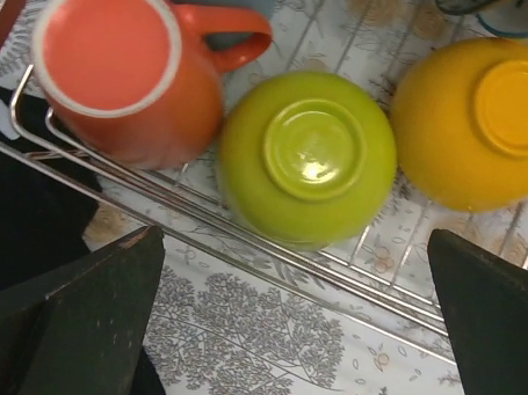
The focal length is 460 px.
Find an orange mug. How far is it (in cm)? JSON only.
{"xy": [129, 73], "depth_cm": 17.7}
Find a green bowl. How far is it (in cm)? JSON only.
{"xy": [306, 148], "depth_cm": 22.8}
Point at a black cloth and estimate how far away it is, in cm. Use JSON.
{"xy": [11, 224], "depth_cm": 25.1}
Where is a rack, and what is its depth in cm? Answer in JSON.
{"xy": [387, 293], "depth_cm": 31.1}
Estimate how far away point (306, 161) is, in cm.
22.7
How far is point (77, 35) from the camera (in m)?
0.176
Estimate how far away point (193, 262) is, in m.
0.302
